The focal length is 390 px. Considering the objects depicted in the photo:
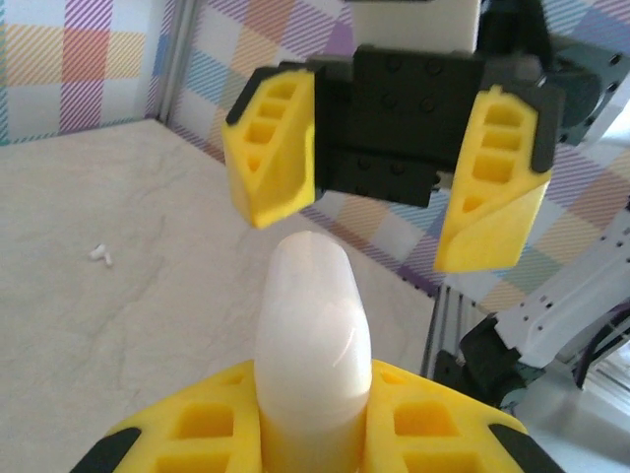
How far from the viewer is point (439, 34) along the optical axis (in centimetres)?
15.2

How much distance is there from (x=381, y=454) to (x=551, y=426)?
0.712 metres

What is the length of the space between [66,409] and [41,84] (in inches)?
20.42

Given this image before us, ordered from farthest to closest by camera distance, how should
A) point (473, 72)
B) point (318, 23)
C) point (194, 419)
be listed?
point (318, 23)
point (473, 72)
point (194, 419)

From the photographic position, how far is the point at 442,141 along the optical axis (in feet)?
0.542

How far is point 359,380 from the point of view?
0.064 metres

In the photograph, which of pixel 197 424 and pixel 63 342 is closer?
pixel 197 424

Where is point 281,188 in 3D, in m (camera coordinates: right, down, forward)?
(-0.010, -0.017, 0.137)

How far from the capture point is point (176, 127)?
91.7 cm

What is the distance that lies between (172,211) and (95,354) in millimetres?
283

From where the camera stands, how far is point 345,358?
61 mm

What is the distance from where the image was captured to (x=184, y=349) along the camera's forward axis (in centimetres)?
44.2

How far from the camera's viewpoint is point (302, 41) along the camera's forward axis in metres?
0.741

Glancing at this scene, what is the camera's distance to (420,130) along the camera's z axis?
166mm

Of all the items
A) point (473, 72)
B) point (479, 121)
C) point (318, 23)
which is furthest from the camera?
point (318, 23)

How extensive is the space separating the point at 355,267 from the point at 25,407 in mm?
523

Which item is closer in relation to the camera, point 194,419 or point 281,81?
point 194,419

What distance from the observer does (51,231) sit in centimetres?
49.2

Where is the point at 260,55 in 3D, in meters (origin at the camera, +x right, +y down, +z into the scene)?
(-0.100, -0.369, 0.781)

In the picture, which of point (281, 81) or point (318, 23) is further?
point (318, 23)

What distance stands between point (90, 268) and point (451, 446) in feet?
1.671

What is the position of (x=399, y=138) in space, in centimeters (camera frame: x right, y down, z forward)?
(4.0, -4.4, 17.2)

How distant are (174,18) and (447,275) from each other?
0.771 m
